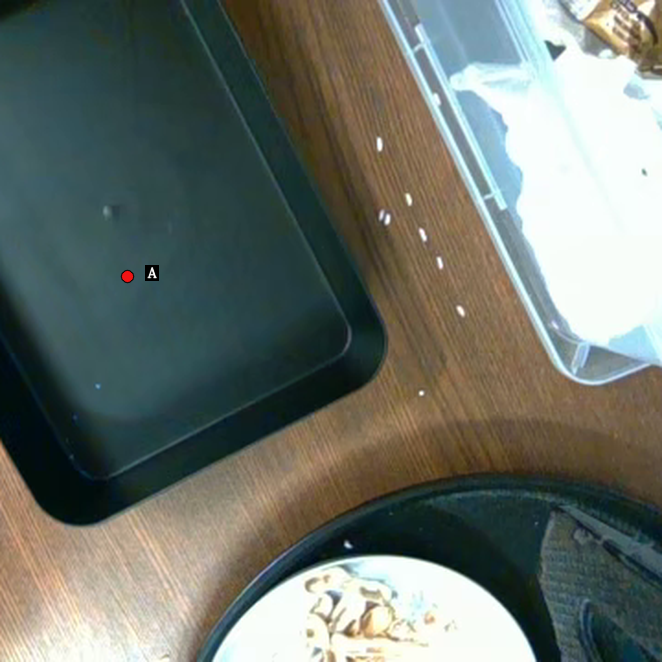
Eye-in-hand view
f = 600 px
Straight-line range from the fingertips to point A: 23.9 centimetres.
